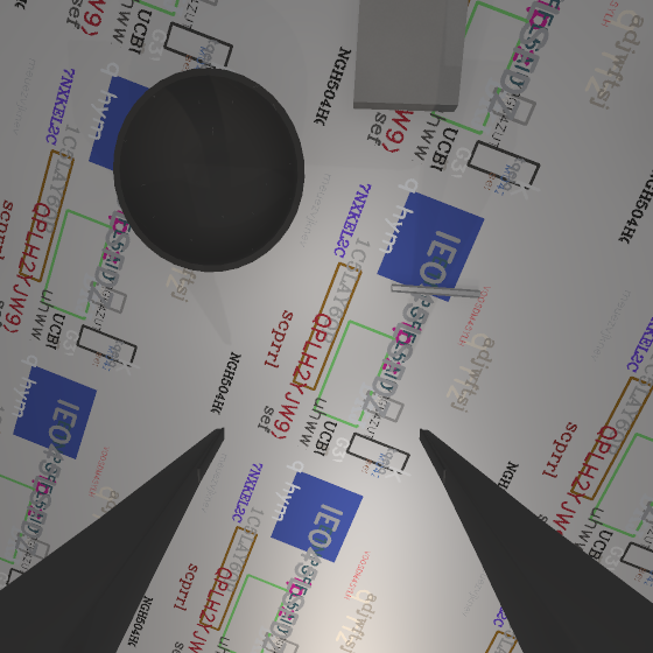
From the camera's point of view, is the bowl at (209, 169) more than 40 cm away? no
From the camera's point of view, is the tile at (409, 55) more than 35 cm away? no
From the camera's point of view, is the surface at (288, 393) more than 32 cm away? no
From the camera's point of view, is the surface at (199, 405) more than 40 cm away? no
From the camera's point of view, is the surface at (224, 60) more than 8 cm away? yes
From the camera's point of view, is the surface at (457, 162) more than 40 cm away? no
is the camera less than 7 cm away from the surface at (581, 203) no
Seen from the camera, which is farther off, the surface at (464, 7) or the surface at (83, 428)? the surface at (83, 428)
